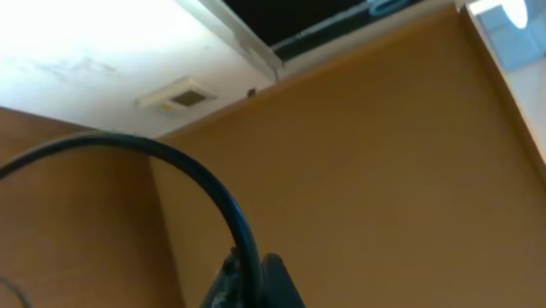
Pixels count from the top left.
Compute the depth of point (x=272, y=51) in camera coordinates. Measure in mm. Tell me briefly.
926 mm or so.
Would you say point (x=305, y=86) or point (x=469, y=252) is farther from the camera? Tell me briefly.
It would be point (x=305, y=86).
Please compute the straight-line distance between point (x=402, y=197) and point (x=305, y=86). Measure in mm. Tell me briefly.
310 mm or so.
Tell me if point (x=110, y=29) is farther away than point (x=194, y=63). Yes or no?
no
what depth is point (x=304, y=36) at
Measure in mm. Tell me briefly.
Looks like 899 mm.
